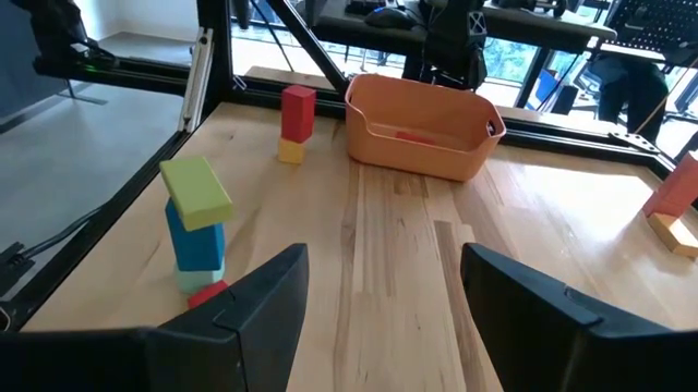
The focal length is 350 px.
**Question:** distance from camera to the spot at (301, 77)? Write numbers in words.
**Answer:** sixty-seven centimetres

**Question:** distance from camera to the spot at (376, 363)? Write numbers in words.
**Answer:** twenty-six centimetres

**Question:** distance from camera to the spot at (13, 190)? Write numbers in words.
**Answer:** one hundred fifty-four centimetres

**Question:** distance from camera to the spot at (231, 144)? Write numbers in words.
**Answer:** forty-seven centimetres

